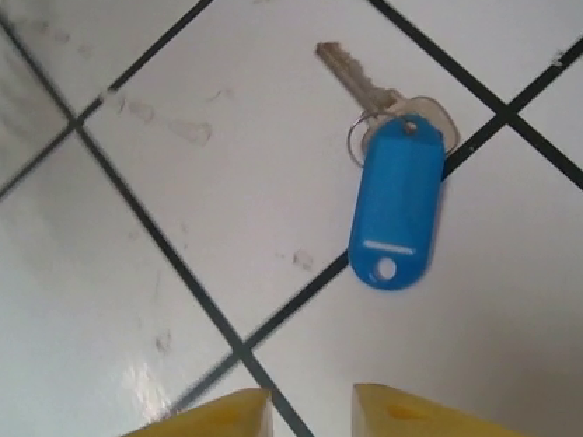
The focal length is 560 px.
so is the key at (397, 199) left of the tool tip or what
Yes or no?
no

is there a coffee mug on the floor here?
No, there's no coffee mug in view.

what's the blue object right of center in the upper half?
It's a blue plastic key tag.

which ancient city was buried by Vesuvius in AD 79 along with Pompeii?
Herculaneum

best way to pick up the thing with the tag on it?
Grip the flat plastic tag across its narrow width and lift gently, letting the attached metal part hang from the ring.

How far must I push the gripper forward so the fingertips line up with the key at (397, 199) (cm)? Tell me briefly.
6.7 centimetres from the fingertips.

